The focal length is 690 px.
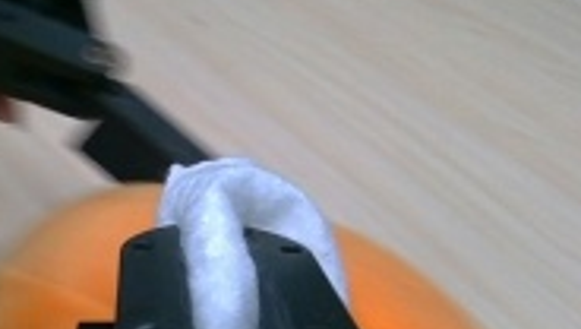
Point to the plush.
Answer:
[405, 314]

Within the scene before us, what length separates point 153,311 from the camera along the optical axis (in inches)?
2.99

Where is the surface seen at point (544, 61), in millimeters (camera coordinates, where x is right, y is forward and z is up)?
(145, 452, 58)

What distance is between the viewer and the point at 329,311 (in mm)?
80

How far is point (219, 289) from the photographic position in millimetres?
88

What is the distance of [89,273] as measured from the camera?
0.111 m

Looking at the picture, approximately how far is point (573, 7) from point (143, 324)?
495 millimetres

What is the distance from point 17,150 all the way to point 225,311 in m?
0.251

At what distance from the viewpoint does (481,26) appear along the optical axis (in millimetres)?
472

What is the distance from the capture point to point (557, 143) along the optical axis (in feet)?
1.287

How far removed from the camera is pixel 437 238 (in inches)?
12.60

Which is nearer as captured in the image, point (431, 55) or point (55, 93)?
point (55, 93)

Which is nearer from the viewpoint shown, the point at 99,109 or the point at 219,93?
the point at 99,109

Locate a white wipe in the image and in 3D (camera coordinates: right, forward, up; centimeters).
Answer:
[232, 213], at (-0.9, 10.4, -0.7)

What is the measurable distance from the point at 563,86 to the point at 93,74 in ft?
1.129

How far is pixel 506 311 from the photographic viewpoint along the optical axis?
11.72 inches

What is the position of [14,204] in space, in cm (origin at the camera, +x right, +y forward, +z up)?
(-11.9, 28.2, -1.6)

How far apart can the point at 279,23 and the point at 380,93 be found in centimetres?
8.0

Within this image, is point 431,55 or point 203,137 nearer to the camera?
point 203,137
